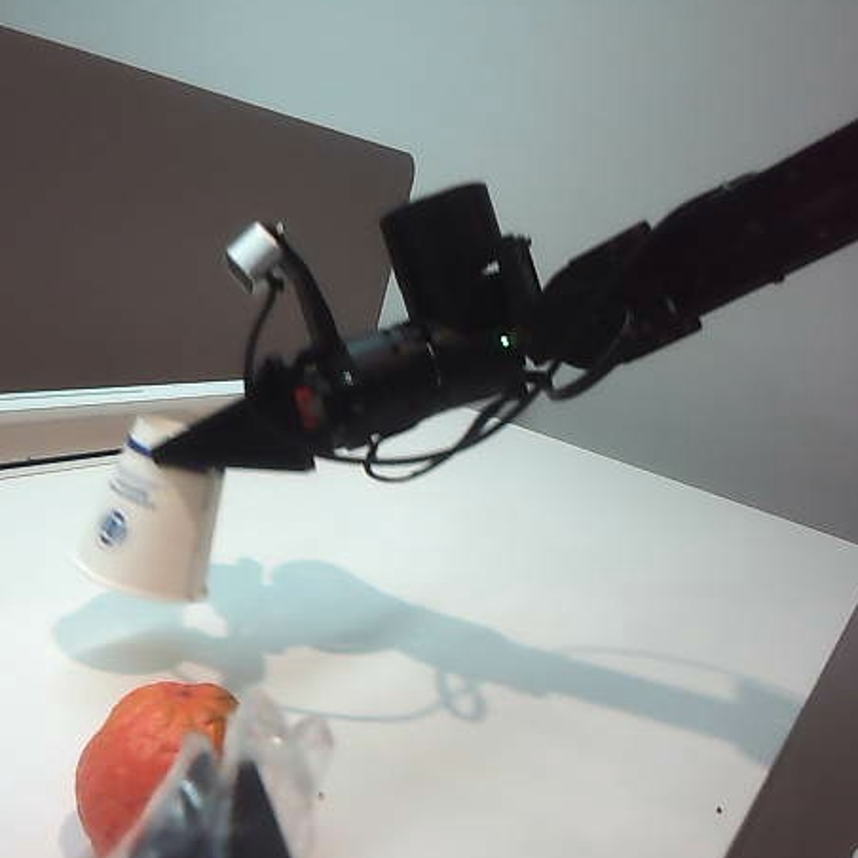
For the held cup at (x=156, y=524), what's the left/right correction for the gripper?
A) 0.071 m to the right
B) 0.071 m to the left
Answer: B
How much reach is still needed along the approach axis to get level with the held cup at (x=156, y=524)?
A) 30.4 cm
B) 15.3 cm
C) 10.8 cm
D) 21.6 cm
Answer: A
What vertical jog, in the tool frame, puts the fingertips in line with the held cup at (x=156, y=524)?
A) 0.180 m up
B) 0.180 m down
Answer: B
